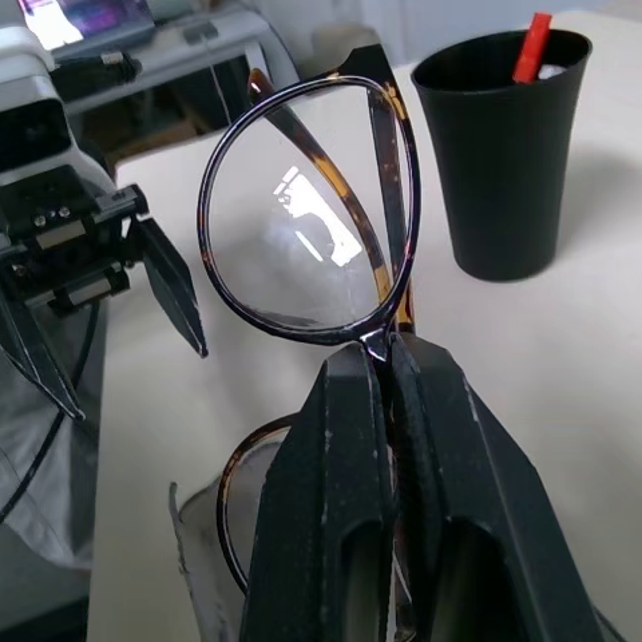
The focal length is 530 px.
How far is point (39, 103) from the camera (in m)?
0.190
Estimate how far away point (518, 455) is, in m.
0.068
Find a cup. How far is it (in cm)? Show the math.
Location: (506, 241)
Endpoints: (501, 34), (501, 280)
Apparent size = 280 - 34 = 246 px
Real size ≈ 13.1 cm
Depth = focal length × real size / apparent size = 530 × 13.1 / 246 = 28.2 cm
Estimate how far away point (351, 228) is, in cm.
12.0
